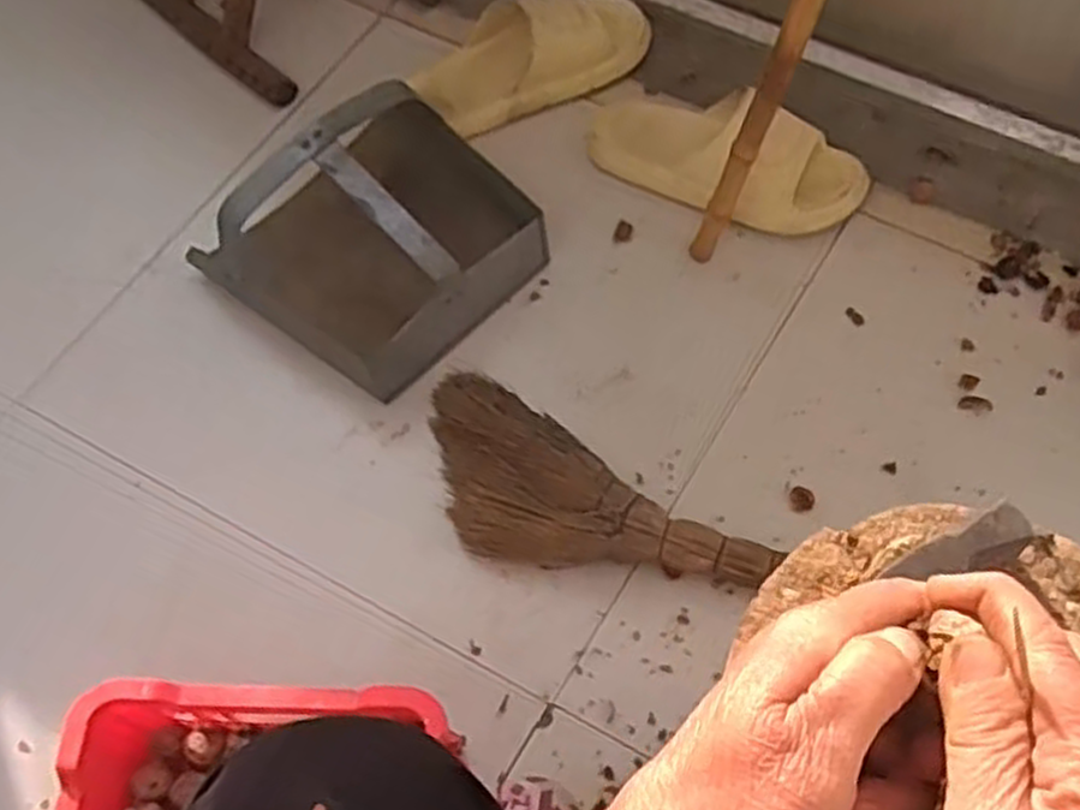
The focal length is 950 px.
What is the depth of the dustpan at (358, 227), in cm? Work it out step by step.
Edge pixels: (274, 153), (470, 333)
Real size across the view ≈ 25.2 cm
Size in pixels = √((470 - 274)² + (333 - 153)²) = 266 px
Distance from the camera = focal length × real size / size in pixels = 950 × 25.2 / 266 = 90.0 cm
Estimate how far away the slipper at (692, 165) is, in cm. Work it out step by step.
Edge pixels: (598, 108), (862, 203)
Real size across the view ≈ 28.8 cm
Size in pixels = √((862 - 598)² + (203 - 108)²) = 281 px
Distance from the camera = focal length × real size / size in pixels = 950 × 28.8 / 281 = 97.4 cm
